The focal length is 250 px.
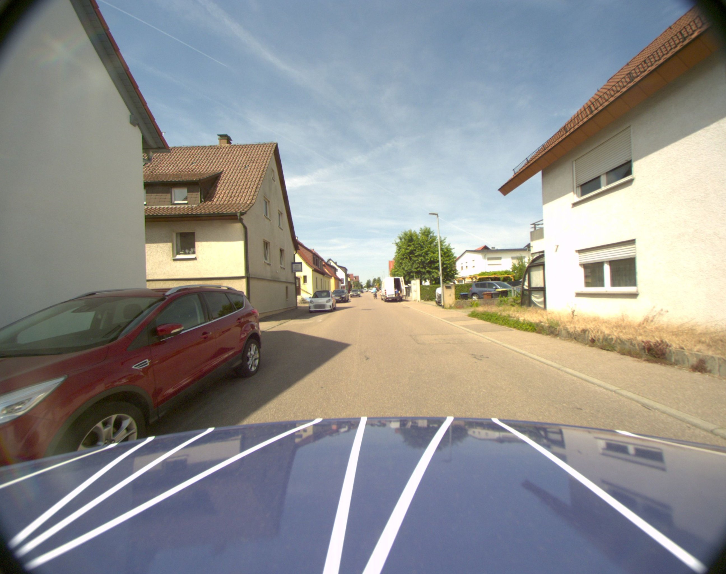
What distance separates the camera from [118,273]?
19.7 ft

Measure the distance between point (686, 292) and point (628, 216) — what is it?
6.76 ft

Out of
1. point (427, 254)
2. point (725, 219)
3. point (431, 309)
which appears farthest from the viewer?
point (427, 254)

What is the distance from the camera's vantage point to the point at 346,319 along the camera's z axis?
13.7m

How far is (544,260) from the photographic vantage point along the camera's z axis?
988 cm

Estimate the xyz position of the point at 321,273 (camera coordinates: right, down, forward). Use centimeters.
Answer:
(-565, -214, 3339)

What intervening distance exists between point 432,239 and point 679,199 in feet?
79.0

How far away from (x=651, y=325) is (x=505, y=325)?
12.3 ft

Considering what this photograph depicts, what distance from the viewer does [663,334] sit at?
17.6ft

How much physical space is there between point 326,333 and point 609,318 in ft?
27.8

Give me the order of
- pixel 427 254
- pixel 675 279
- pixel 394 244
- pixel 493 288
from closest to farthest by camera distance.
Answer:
pixel 675 279
pixel 493 288
pixel 427 254
pixel 394 244

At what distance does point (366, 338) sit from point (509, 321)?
16.9 ft

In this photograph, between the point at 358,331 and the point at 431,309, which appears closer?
the point at 358,331

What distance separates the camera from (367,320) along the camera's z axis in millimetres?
12951

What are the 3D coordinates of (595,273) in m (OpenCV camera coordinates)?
(6.74, -0.48, 7.44)

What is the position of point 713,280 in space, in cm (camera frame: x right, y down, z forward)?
(634, -17, 463)

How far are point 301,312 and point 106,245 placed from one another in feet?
43.8

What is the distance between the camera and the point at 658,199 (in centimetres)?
545

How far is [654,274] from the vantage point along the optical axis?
5.55 meters

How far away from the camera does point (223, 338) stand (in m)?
3.86

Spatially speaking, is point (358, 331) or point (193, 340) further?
point (358, 331)

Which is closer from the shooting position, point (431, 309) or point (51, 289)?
point (51, 289)

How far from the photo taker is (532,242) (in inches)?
402
